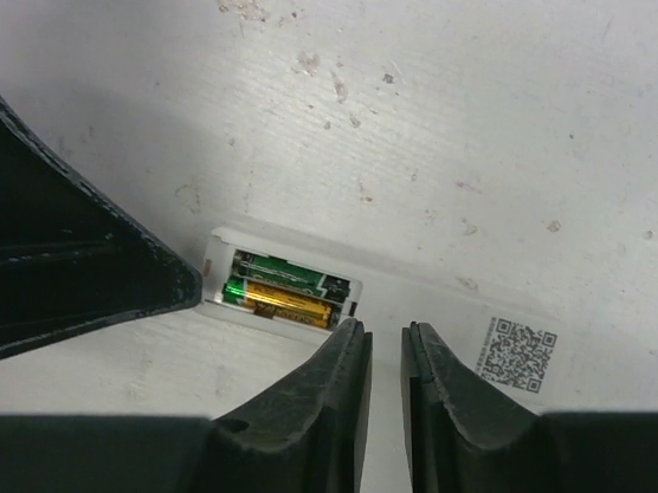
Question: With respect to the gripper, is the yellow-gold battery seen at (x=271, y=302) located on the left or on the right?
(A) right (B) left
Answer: (B)

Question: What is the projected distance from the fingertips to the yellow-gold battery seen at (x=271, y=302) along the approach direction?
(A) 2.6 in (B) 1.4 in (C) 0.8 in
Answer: (B)

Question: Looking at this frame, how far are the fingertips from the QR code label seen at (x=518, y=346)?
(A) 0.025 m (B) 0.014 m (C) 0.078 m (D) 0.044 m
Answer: (C)

